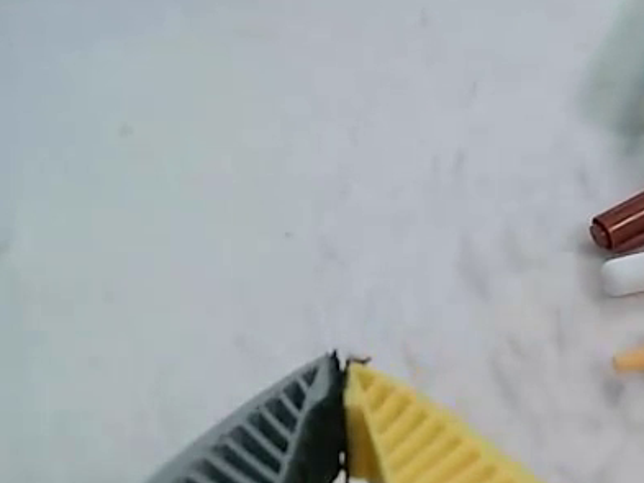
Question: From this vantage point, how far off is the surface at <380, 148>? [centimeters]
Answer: Looks like 27.8 cm.

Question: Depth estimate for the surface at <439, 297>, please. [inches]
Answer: Looks like 9.0 in.

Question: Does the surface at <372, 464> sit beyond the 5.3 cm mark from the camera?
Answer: Yes

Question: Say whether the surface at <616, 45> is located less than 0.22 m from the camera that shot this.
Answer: No

